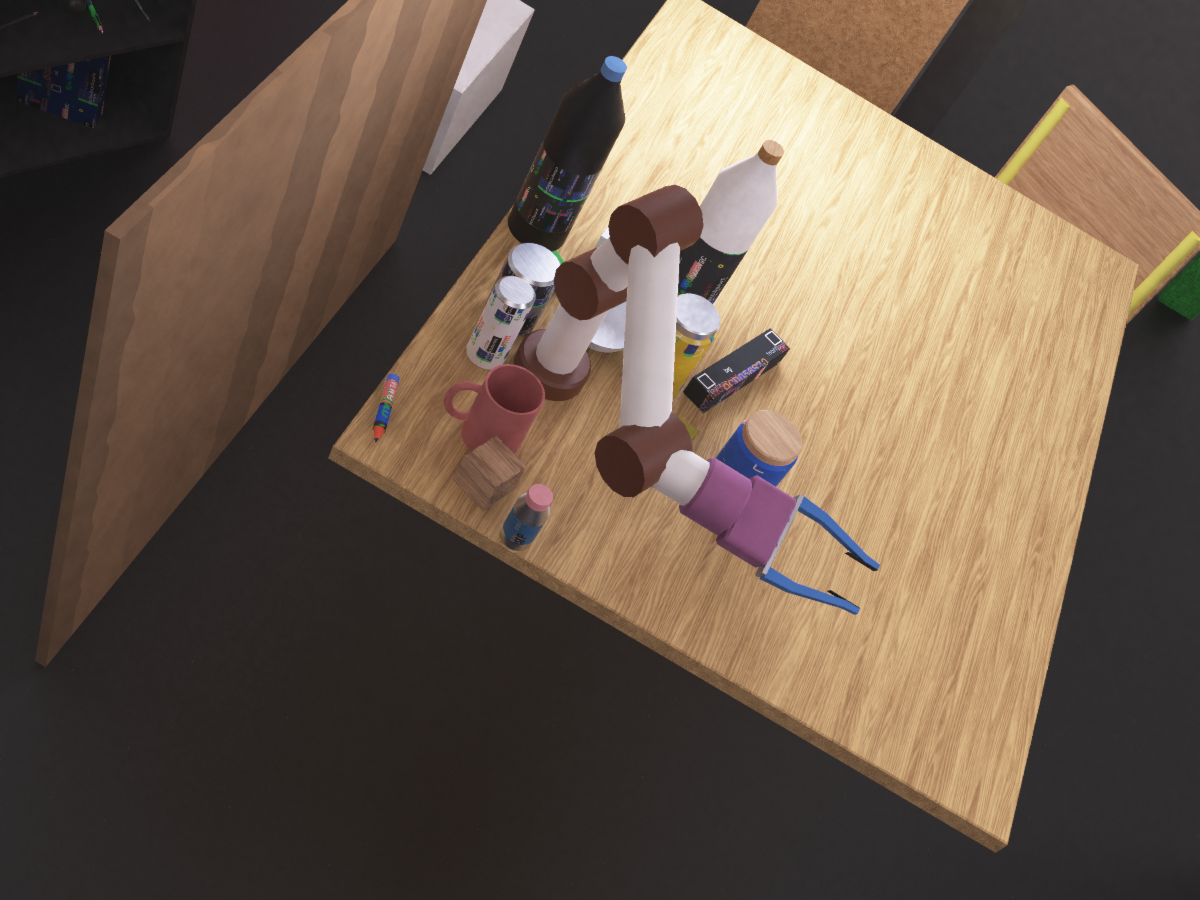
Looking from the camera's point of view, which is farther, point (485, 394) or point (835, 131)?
point (835, 131)

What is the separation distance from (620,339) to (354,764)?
3.166ft

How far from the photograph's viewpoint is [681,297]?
195.0 centimetres

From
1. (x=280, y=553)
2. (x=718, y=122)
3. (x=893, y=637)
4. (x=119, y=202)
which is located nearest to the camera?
(x=893, y=637)

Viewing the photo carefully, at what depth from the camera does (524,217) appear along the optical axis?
2.087 metres

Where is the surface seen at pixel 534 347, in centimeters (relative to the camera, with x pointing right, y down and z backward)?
(-8.6, -13.4, -196.4)

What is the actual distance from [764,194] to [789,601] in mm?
529

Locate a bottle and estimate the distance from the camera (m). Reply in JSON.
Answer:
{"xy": [526, 518], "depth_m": 1.761}

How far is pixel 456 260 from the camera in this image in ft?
10.956

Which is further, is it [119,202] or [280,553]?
[119,202]

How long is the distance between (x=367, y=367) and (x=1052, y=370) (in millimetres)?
1379

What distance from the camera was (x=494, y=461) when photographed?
1.807 m

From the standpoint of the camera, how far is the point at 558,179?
2.015m

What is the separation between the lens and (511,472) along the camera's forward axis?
180.7cm

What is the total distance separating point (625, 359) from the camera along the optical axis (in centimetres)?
170.7

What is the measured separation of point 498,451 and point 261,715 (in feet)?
3.217

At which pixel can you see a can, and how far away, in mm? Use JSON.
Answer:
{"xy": [500, 322], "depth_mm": 1882}

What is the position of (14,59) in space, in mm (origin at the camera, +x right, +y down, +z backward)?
(-1099, -733, -2822)

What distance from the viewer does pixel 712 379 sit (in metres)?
2.048
